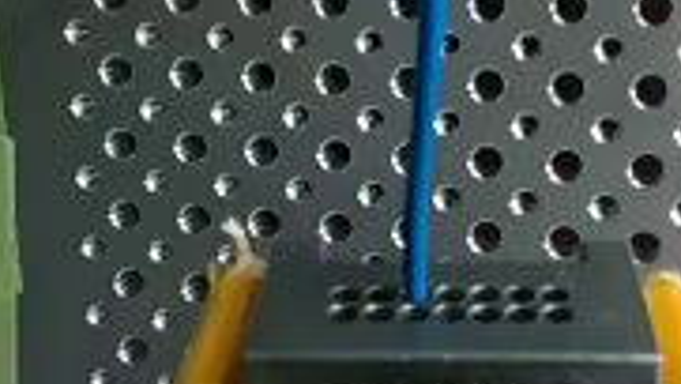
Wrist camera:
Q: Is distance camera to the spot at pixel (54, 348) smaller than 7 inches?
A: no
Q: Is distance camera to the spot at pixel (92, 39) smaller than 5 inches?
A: no
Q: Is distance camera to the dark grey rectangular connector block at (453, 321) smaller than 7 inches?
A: yes
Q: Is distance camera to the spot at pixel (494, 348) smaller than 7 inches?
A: yes
